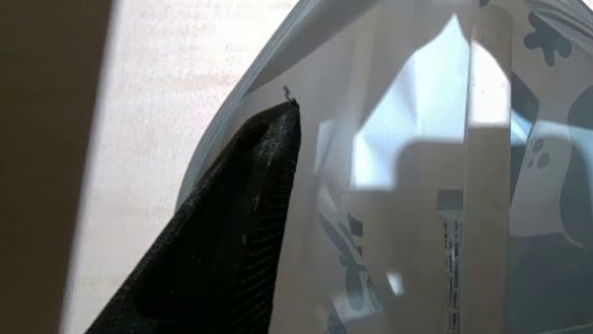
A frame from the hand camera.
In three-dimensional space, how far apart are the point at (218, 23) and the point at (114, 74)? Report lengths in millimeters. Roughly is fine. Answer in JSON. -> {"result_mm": 41}
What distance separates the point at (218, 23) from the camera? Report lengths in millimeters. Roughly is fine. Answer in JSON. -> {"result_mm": 243}
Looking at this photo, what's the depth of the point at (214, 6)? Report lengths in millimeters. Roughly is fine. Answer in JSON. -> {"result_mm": 243}
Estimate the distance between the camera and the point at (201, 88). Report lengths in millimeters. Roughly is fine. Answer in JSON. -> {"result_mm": 243}
